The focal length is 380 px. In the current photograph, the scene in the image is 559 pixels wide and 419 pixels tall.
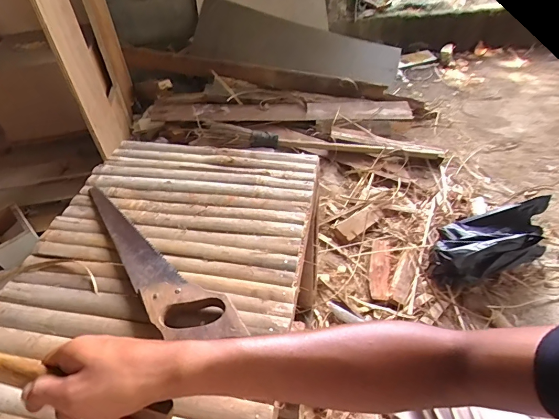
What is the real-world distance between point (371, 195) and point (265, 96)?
1.955ft

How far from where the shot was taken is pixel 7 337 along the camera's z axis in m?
0.472

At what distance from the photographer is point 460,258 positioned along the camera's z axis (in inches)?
40.94

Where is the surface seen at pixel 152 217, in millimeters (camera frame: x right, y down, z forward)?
(-208, 13, 622)

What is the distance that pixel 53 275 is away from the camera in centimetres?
54.3

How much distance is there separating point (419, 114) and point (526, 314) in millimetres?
973

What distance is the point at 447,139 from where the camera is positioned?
159.5cm

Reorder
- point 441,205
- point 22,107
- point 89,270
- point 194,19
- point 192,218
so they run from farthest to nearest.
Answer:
point 194,19, point 22,107, point 441,205, point 192,218, point 89,270

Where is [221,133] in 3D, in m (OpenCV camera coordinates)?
(-0.206, -0.268, 1.345)

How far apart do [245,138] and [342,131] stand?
39.1cm

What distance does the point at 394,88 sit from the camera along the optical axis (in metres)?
1.820

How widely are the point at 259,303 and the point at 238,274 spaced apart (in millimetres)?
60

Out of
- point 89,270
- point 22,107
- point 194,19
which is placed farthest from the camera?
point 194,19

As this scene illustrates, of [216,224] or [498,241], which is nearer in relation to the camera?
[216,224]

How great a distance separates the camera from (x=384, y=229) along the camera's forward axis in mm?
1219

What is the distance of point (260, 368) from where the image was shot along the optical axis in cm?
31.3

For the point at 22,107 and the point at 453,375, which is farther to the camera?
the point at 22,107

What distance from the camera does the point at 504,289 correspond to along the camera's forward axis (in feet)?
3.485

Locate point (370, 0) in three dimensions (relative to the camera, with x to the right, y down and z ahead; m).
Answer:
(0.483, -1.108, 2.031)

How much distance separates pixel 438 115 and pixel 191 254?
4.901 ft

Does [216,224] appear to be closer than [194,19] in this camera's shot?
Yes

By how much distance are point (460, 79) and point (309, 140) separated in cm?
109.9

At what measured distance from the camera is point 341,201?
1.290 metres
